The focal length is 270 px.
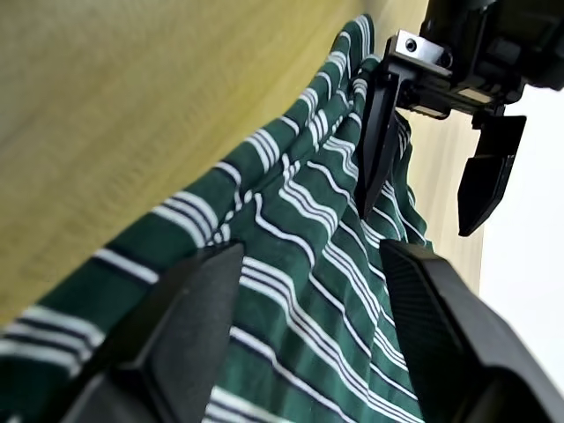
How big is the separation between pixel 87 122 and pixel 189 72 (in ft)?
0.144

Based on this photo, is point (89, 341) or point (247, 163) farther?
point (247, 163)

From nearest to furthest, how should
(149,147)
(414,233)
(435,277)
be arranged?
(435,277)
(149,147)
(414,233)

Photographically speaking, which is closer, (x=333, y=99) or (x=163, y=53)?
(x=163, y=53)

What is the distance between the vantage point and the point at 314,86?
6.05 inches

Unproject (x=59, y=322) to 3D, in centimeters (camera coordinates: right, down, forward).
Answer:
(-6.5, 2.7, 7.6)

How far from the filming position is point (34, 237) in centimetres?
7.6

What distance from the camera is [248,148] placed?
11.7cm

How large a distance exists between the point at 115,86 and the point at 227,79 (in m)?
0.047

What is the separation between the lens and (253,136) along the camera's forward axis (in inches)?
4.77

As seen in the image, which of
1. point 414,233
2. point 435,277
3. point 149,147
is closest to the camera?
point 435,277

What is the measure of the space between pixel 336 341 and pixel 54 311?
123mm

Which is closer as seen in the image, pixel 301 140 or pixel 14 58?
pixel 14 58

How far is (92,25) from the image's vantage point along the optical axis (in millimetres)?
84

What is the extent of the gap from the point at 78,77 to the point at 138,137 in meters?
0.023

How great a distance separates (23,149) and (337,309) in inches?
5.71

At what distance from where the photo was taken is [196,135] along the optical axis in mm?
108

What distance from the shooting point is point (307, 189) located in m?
0.143

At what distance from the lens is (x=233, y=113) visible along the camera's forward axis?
4.75 inches

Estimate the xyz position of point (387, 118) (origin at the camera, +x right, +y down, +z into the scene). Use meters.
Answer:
(0.062, -0.068, 0.167)

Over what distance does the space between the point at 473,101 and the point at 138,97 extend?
0.191 meters

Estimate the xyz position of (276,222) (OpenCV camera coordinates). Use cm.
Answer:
(-0.5, -0.2, 12.5)

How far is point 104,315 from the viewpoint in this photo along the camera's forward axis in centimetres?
8.2
